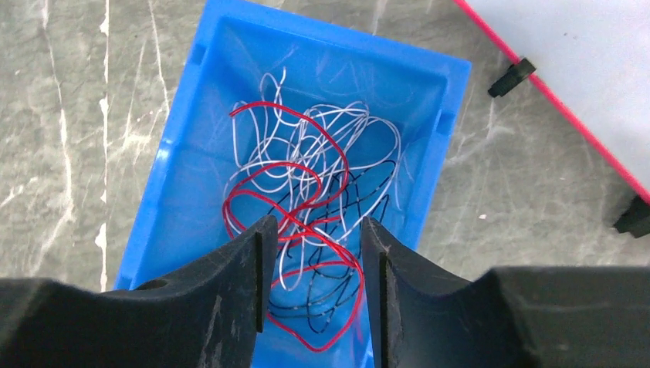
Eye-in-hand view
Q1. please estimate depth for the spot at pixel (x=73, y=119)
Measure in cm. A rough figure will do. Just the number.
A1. 31

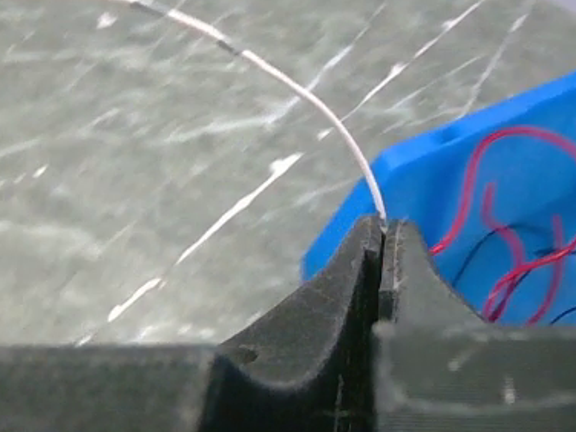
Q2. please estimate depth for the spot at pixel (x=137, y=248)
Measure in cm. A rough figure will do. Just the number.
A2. 38

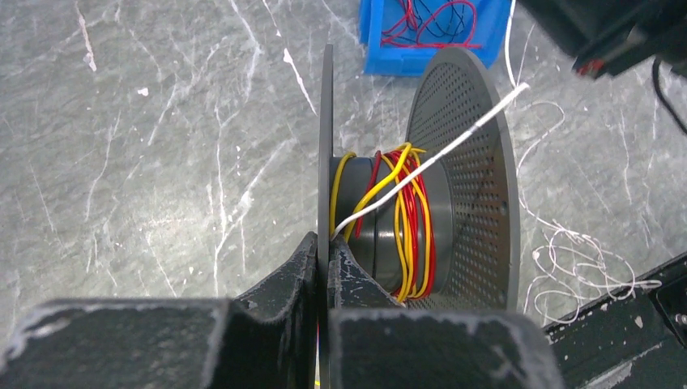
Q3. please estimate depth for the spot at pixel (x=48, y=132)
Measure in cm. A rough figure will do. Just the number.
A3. 39

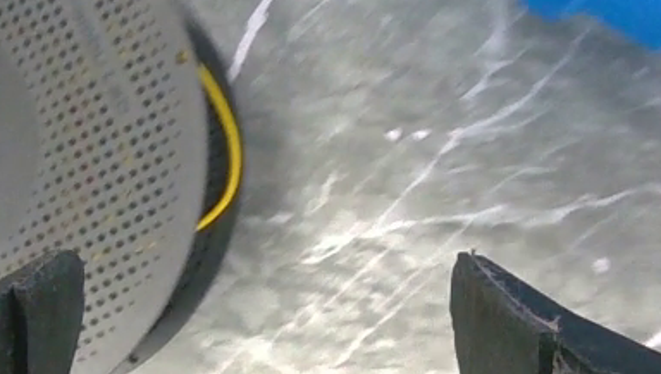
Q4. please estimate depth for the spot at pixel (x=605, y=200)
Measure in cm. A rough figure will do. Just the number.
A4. 29

